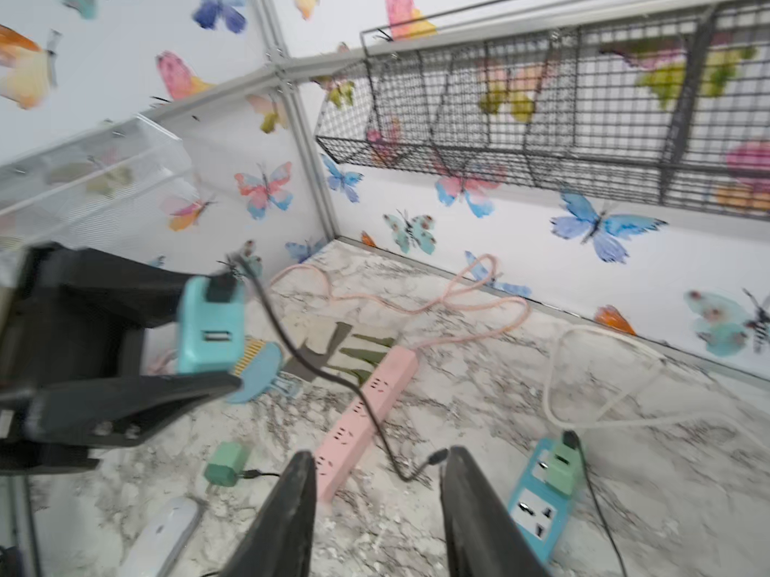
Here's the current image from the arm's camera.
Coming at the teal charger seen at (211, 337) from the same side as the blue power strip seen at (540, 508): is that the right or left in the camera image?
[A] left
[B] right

B

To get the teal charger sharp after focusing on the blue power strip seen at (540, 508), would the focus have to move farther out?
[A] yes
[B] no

B

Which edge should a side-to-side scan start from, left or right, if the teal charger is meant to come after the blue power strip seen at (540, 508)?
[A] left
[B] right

B

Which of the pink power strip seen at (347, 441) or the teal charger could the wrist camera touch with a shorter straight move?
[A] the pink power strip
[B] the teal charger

B

